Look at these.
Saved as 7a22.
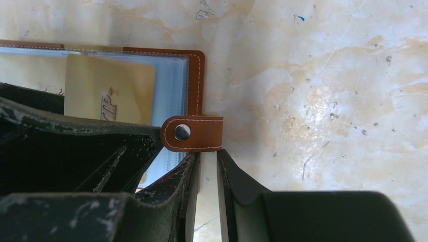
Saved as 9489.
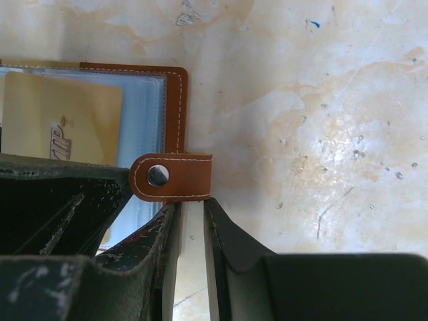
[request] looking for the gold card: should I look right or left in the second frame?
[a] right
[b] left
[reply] [b] left
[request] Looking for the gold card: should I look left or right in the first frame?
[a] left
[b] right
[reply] [a] left
